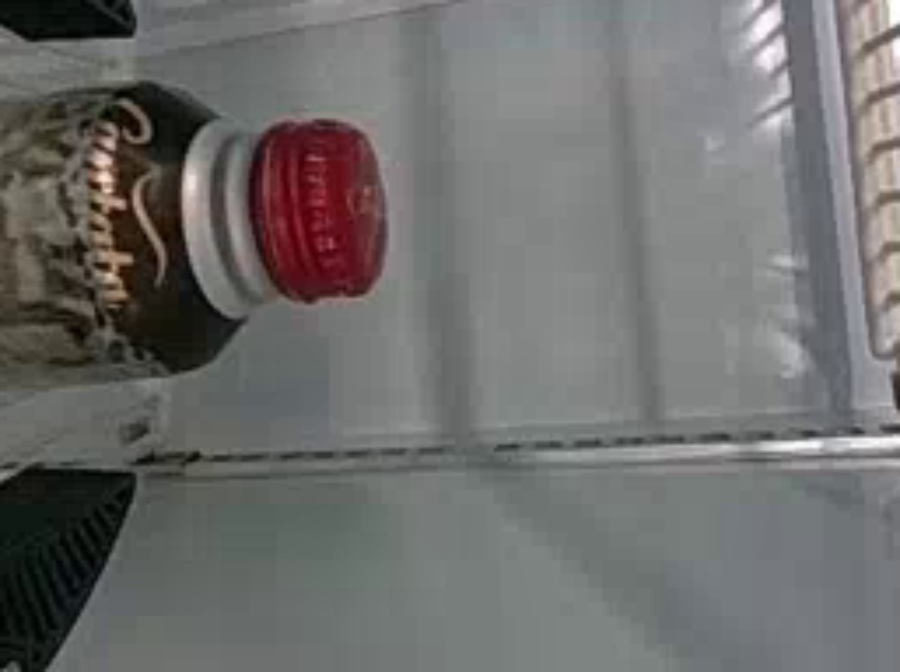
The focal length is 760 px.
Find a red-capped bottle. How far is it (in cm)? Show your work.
Position in the image: (43, 243)
Endpoints: (65, 96), (93, 381)
Size in the image = √((93 − 65)² + (381 − 96)²) = 286 px
Actual size ≈ 5.8 cm
Depth = focal length × actual size ÷ size in the image = 760 × 5.8 ÷ 286 = 15.4 cm
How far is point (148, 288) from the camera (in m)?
0.14
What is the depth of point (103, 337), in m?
0.15
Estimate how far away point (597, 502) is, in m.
0.22
